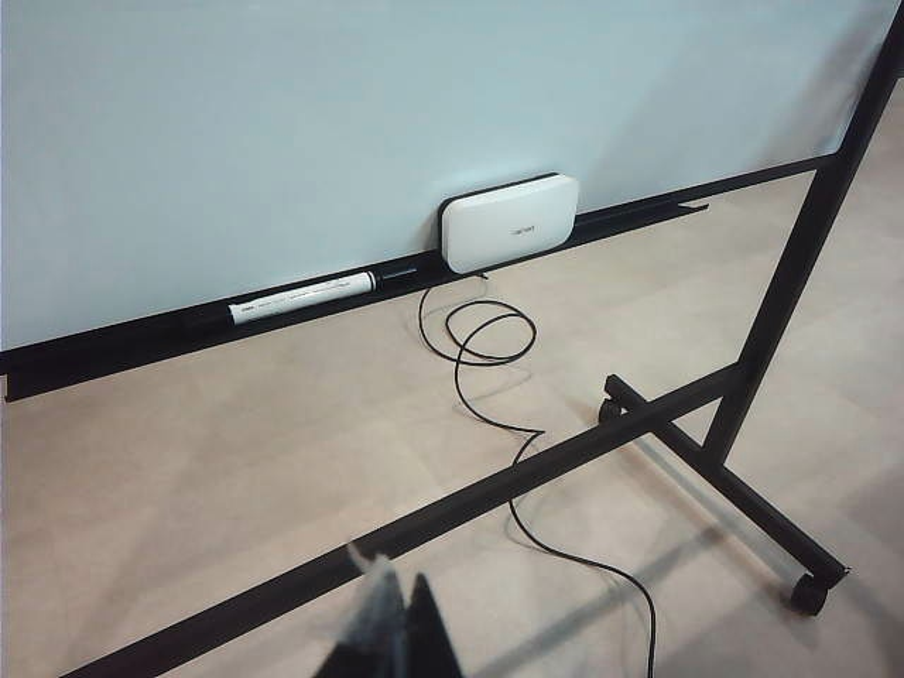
Q: my fingertips and the whiteboard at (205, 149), less than 69 cm apart?
A: Yes.
